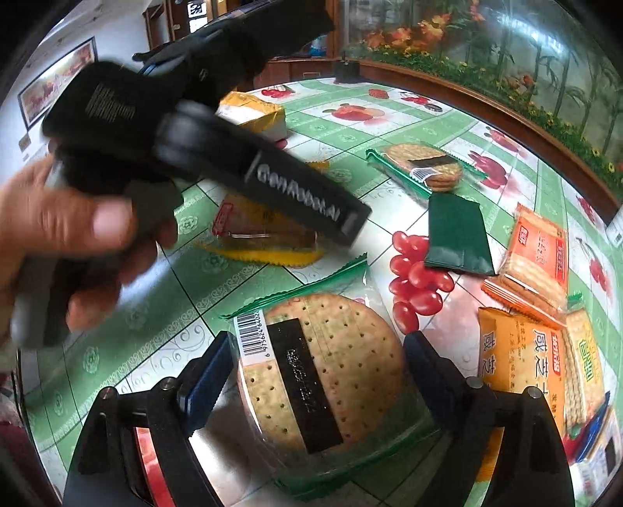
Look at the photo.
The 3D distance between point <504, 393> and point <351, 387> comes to 6.5 centimeters.
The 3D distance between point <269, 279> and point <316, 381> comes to 7.0 centimeters.
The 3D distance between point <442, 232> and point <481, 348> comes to 8.1 centimeters.
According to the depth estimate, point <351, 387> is 9.2 centimeters from the camera.
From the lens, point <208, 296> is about 13.5 centimeters away.
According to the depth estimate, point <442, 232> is 14.8 centimeters from the camera.
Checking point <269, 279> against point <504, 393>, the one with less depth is point <504, 393>.
